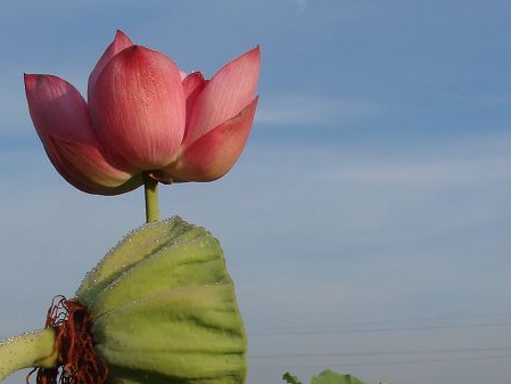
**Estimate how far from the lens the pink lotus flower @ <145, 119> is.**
The depth is 110.1 centimeters.

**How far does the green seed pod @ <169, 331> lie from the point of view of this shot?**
Somewhere near 70.8 centimeters.

